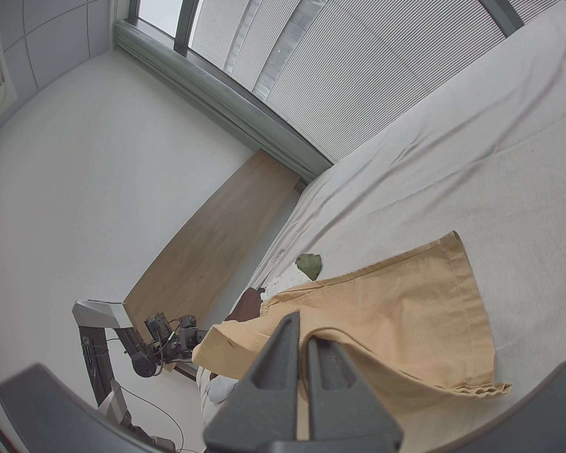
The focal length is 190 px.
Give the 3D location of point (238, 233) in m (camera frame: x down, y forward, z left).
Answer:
(0.042, 1.152, 0.267)

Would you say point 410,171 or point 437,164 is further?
point 410,171

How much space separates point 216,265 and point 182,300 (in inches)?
10.28

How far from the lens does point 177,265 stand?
3.187ft

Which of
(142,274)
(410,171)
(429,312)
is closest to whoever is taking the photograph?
(429,312)

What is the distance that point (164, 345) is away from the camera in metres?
0.40

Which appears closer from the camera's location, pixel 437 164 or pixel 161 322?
pixel 437 164

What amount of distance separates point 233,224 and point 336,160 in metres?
0.83

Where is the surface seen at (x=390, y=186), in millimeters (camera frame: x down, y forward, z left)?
(-106, 460, -288)

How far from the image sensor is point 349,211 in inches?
22.92

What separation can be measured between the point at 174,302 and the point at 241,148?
3.797ft

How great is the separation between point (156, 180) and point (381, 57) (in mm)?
1456

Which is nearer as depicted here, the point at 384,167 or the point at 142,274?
the point at 384,167

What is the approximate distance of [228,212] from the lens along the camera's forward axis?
1.17 meters

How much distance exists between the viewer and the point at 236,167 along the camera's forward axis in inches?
53.29

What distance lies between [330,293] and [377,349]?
0.19 m

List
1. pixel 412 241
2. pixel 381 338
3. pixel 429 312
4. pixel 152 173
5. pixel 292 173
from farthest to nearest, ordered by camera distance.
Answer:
pixel 292 173 > pixel 152 173 > pixel 412 241 > pixel 381 338 > pixel 429 312

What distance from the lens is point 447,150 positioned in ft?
1.06

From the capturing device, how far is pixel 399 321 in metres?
0.22

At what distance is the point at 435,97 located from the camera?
0.52 meters

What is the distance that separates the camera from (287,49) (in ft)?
2.83

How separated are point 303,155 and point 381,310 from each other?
1199 millimetres

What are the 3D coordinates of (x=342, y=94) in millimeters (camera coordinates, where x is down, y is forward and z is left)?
(-764, 929, -330)
